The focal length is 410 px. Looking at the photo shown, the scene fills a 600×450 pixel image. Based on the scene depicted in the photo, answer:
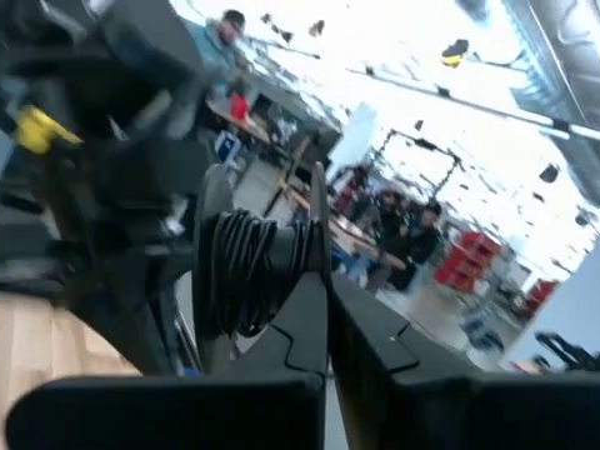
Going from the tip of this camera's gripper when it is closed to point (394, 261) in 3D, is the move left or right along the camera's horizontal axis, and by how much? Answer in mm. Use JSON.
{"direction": "right", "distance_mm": 793}

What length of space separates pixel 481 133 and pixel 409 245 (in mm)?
2049

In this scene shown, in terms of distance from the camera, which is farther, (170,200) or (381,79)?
(381,79)

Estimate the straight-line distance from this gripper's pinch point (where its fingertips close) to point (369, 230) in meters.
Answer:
3.677

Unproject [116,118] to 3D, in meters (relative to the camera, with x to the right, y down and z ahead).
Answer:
(-0.112, -0.065, 0.239)

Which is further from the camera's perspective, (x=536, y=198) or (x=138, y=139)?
(x=536, y=198)

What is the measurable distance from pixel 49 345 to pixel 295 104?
5135mm

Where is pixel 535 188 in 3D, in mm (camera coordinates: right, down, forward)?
(2717, -427, 4740)

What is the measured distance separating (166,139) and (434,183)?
12.965 ft

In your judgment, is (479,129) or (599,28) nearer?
(599,28)

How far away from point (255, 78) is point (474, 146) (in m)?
2.906

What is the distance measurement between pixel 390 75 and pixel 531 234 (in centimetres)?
250.6

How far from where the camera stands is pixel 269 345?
0.065m

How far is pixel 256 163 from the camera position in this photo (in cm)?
513.6

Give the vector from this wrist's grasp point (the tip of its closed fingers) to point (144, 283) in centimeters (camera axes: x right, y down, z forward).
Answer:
(-9.9, 1.7, 12.8)

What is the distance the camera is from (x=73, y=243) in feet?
0.732

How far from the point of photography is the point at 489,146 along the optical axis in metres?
4.810

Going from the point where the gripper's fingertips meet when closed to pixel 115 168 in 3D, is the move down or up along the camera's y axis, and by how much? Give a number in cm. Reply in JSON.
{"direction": "up", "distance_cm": 5.1}

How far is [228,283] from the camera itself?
123mm

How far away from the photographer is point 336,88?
5.190 meters

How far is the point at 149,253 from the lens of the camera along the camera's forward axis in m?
0.243

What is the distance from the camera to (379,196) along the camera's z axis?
379.1 cm

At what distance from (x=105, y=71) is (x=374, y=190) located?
368.6 centimetres

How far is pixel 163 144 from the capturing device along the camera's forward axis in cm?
22.5

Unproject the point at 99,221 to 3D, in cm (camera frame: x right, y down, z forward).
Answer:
(-11.5, -0.2, 22.6)

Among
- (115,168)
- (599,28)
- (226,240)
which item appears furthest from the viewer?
(599,28)

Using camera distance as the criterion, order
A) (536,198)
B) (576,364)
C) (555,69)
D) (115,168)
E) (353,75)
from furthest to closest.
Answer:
(353,75) > (536,198) > (555,69) > (576,364) > (115,168)
